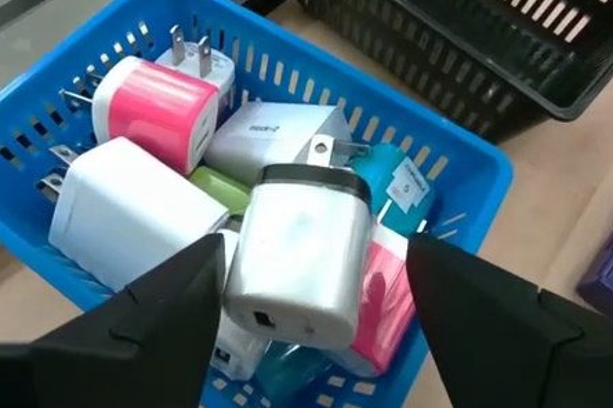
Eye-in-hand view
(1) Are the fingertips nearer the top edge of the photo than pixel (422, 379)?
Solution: Yes.
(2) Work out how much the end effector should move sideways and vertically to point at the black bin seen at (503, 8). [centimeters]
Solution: The sideways and vertical offset from the gripper's axis to the black bin is 11.4 centimeters to the right and 5.6 centimeters up.
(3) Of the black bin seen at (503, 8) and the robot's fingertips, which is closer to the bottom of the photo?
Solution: The robot's fingertips are nearer the bottom of the photo than the black bin seen at (503, 8).
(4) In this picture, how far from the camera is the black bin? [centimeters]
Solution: The range from the camera to the black bin is 24.6 centimeters.
